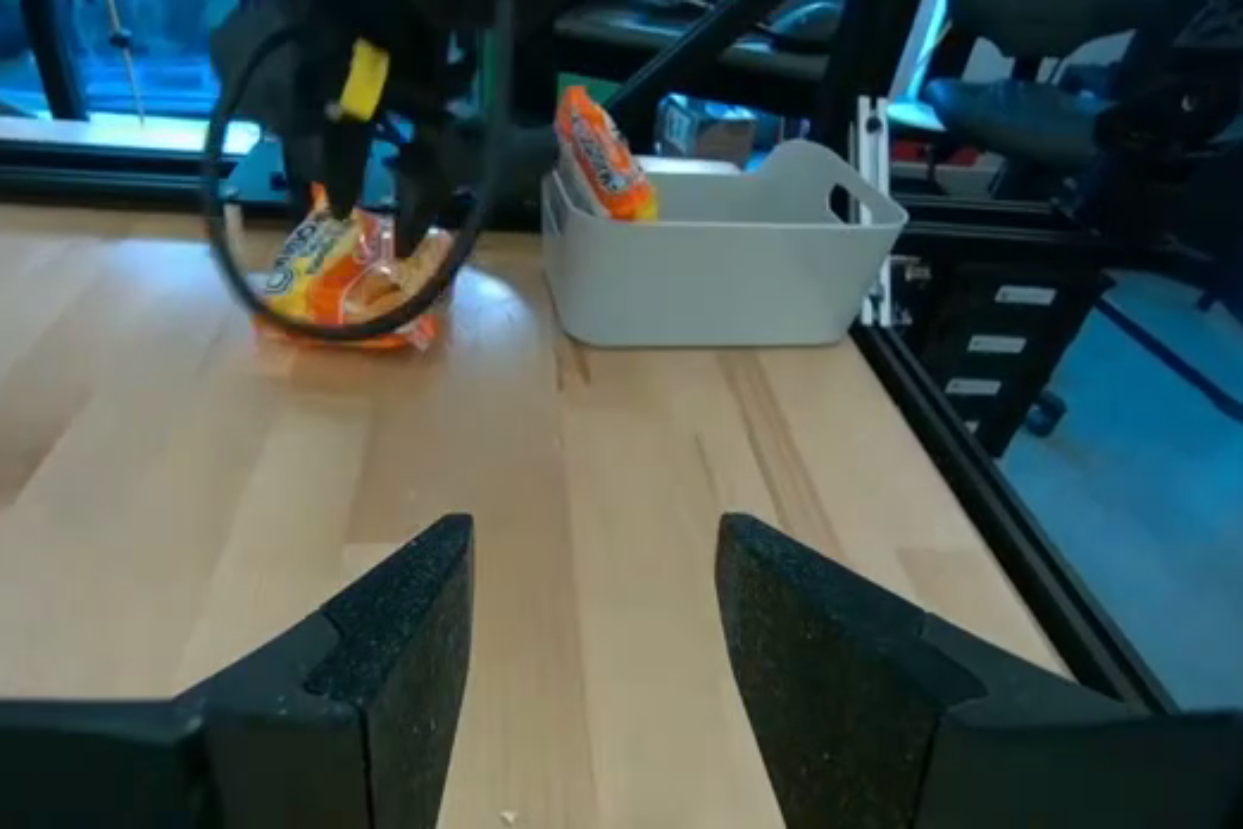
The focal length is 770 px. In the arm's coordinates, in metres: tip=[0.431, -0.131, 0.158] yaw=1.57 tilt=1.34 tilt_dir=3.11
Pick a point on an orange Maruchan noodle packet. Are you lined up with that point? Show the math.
Orange Maruchan noodle packet: pixel (596, 148)
Where the gripper would land if it went straight down: below the picture
Offset right in the picture ~ 0.035 m
Offset up in the picture ~ 0.348 m
Picture right, in the arm's axes = (cos(yaw), sin(yaw)) = (cos(1.57), sin(1.57)) = (0.001, 1.000)
Picture up, in the arm's axes = (-sin(yaw), cos(yaw)) = (-1.000, 0.001)
Move = offset right * picture right + offset up * picture up = 0.035 * (0.001, 1.000) + 0.348 * (-1.000, 0.001) = (-0.348, 0.035) m
Target = tip + move = (0.431, -0.131) + (-0.348, 0.035) = (0.083, -0.096) m
Length of the move = sqrt((-0.348)**2 + 0.035**2) = 0.350 m
Lined up (within 0.02 m)? 0.350 >= 0.02, so no
